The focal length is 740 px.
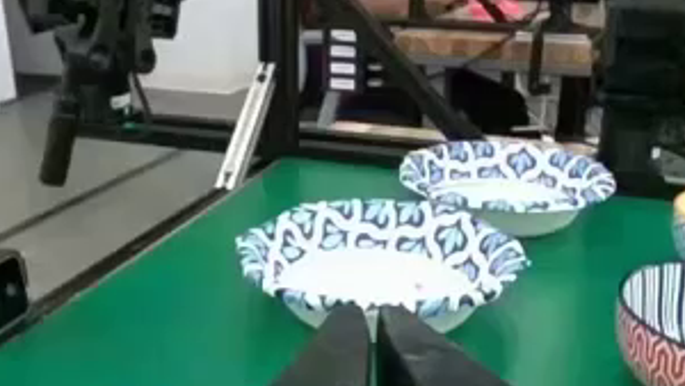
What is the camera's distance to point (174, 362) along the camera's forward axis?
440mm

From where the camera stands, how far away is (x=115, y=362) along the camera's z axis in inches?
17.30

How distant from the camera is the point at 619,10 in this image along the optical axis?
61.5cm

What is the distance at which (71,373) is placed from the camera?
428mm

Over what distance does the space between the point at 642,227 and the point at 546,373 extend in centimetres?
27.3

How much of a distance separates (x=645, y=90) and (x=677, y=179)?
0.327ft

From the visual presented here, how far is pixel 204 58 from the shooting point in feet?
12.195

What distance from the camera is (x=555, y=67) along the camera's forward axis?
5.674 feet

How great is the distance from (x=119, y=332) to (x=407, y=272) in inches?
8.18

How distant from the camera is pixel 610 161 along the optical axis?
73.1 cm

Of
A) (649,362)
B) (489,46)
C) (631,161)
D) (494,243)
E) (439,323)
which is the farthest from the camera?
(489,46)

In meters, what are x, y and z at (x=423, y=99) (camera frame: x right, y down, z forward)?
(0.085, -0.099, 0.801)

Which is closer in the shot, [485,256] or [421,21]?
[485,256]

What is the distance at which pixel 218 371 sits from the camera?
43.3 centimetres

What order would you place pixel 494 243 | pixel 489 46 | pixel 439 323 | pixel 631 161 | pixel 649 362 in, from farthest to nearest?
pixel 489 46 > pixel 631 161 > pixel 494 243 > pixel 439 323 > pixel 649 362

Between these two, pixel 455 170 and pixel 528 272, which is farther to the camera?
pixel 455 170

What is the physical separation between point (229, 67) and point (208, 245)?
3199mm

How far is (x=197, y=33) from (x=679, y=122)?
3236 millimetres

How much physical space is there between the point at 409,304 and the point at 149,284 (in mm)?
192

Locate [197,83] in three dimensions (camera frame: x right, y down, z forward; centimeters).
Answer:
(-73.4, -54.9, 375.9)

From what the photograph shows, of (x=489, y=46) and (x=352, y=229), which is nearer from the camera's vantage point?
(x=352, y=229)

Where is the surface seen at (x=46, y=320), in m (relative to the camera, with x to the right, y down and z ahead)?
(-0.198, 0.086, 0.487)

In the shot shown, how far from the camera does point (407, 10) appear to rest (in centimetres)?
196.5
